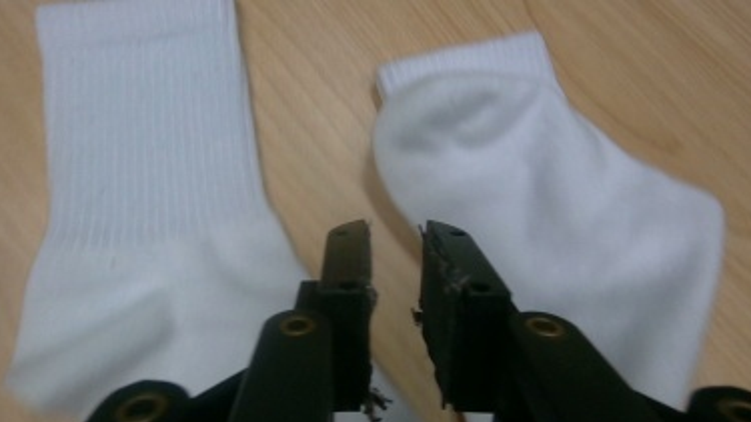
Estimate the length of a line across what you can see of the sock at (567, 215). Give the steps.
Real span ≈ 14.6 cm
Edges: (401, 61), (701, 340)
Apparent span = sqrt((701 - 401)^2 + (340 - 61)^2) = 410 px
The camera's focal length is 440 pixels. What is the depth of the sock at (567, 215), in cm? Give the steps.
Depth = focal length * real span / apparent span = 440 * 14.6 / 410 = 15.7 cm
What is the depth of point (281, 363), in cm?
6.1
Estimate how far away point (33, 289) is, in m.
0.138
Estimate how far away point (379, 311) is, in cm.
14.6
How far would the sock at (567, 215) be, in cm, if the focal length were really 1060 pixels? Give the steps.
Depth = focal length * real span / apparent span = 1060 * 14.6 / 410 = 37.7 cm
